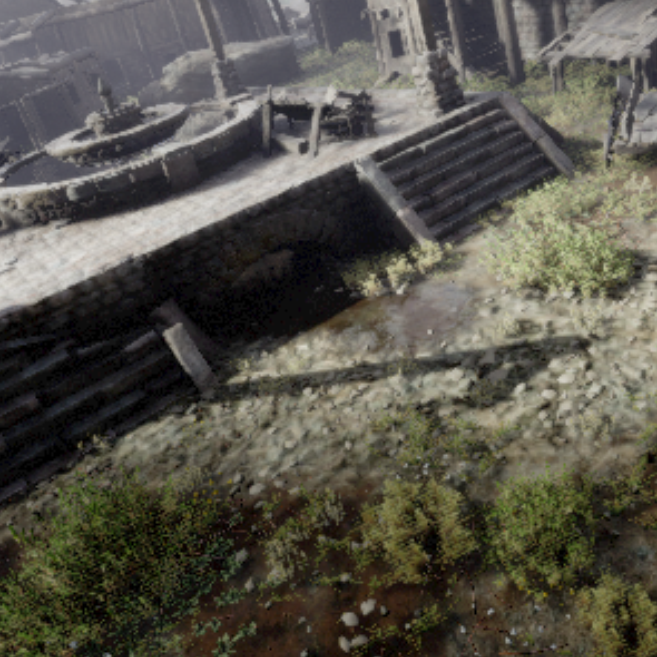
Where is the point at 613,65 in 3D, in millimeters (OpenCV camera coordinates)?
(8390, -7740, 19361)

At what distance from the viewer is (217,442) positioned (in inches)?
357

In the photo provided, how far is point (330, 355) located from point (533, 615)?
15.7 ft

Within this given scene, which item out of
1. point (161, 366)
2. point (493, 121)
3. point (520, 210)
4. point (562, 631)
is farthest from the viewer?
point (493, 121)

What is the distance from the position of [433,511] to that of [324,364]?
11.4 ft

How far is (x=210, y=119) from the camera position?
55.9ft

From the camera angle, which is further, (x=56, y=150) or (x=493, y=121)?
(x=56, y=150)

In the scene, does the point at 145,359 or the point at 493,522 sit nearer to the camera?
the point at 493,522

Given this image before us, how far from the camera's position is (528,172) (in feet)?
43.5

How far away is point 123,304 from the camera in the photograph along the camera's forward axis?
10.9 m

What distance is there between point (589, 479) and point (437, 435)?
1839 mm

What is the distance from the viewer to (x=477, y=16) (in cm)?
2345

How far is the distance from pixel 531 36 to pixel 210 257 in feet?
52.5

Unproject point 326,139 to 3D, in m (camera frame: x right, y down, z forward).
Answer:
(-0.02, -4.01, 14.56)

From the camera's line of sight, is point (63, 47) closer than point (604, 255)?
No

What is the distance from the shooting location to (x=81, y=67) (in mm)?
32185

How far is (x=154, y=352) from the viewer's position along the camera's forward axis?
1050 centimetres

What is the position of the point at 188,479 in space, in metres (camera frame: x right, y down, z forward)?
(-1.52, 1.61, 8.48)

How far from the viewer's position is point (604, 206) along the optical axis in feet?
38.5

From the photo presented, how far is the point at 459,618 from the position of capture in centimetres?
619

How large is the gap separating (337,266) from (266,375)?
10.5 feet

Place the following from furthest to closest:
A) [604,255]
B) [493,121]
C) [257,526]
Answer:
[493,121], [604,255], [257,526]

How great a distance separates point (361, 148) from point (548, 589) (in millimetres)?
9156
